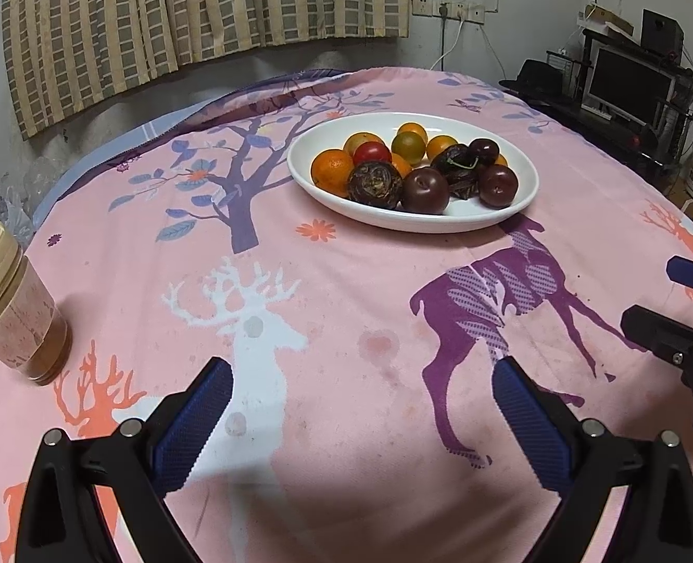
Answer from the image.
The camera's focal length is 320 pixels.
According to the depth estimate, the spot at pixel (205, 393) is 9.0 centimeters from the camera.
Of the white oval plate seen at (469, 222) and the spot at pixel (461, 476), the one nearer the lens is the spot at pixel (461, 476).
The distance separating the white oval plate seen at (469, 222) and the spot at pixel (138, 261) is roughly 28.0 centimeters.
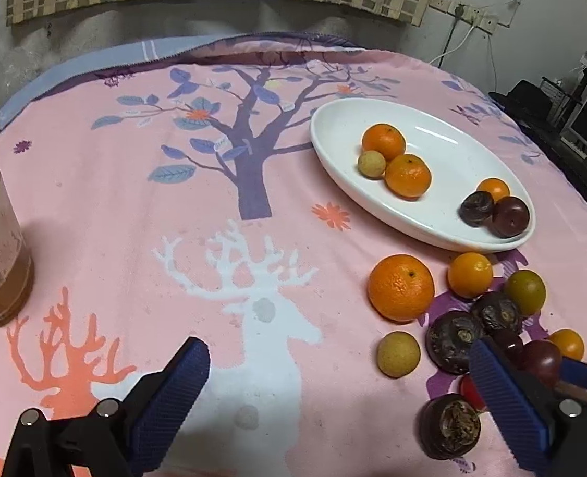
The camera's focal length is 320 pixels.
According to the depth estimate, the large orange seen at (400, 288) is 18.5 centimeters from the camera.
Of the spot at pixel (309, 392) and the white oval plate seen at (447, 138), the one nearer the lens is the spot at pixel (309, 392).
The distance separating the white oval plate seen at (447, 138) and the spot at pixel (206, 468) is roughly 43.5 centimeters.
